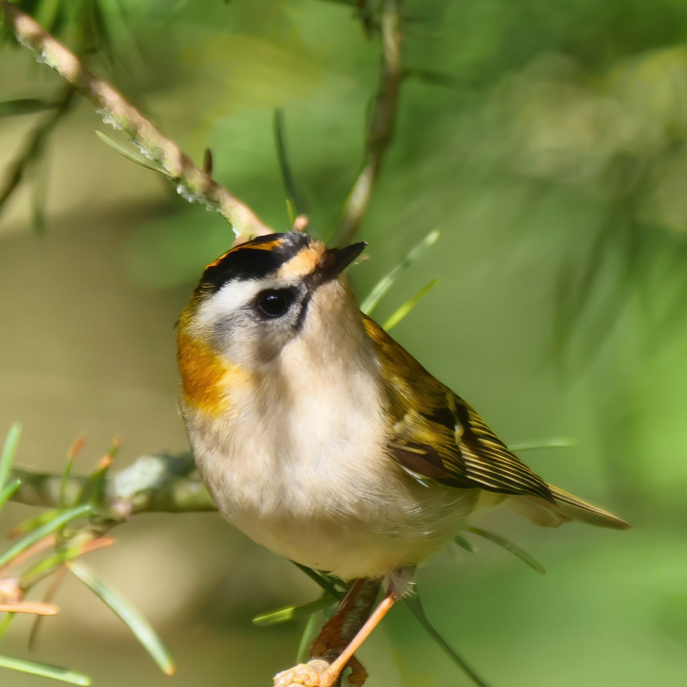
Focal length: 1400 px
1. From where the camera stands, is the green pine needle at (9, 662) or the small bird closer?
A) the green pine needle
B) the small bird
A) the green pine needle
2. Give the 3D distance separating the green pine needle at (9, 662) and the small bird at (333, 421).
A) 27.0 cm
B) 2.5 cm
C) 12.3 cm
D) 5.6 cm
D) 5.6 cm
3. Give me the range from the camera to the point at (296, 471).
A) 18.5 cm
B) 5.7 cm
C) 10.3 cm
A) 18.5 cm
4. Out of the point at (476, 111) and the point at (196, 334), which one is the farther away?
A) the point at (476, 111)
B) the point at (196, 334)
A) the point at (476, 111)
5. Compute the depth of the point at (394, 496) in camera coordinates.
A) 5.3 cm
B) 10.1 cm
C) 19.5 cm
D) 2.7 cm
C) 19.5 cm
